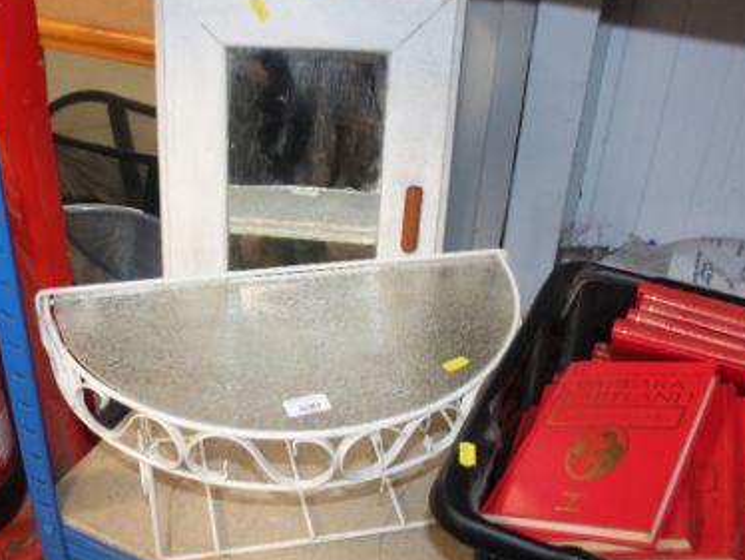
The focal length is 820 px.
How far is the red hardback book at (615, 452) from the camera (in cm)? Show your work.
Opposite edges: (485, 514), (715, 368)
Physical size ≈ 25.8 cm
Apparent size = √((715 - 485)² + (514 - 368)²) = 272 px
Depth = focal length × physical size / apparent size = 820 × 25.8 / 272 = 77.8 cm
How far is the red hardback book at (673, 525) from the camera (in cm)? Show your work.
Opposite edges: (551, 540), (691, 485)
Physical size ≈ 12.8 cm
Apparent size = √((691 - 551)² + (540 - 485)²) = 150 px
Depth = focal length × physical size / apparent size = 820 × 12.8 / 150 = 70.0 cm
